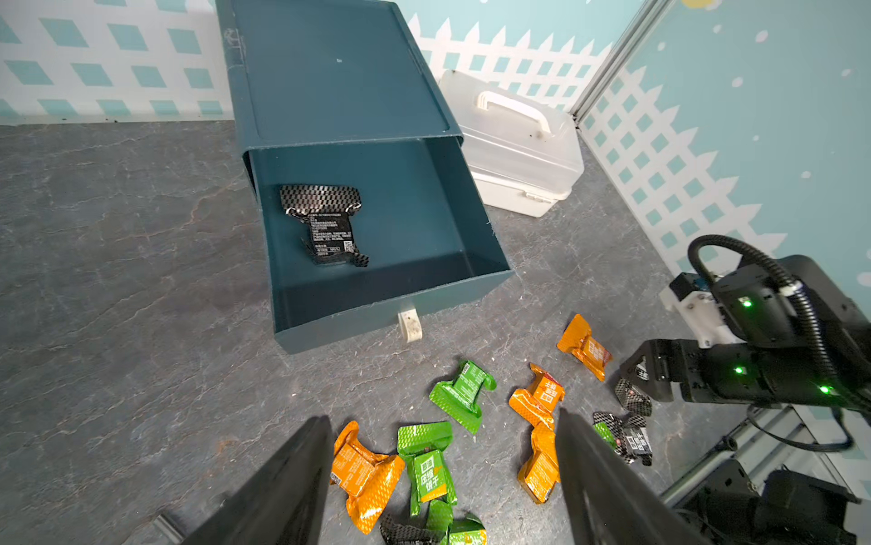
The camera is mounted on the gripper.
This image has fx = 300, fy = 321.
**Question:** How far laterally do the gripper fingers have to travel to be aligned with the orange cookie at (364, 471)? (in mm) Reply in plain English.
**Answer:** The lateral shift required before the jaws line up with the orange cookie at (364, 471) is 81 mm left.

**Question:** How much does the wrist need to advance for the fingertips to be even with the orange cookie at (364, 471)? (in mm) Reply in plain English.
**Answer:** Looking down the gripper's axis, the fingertips are behind the orange cookie at (364, 471) by 135 mm.

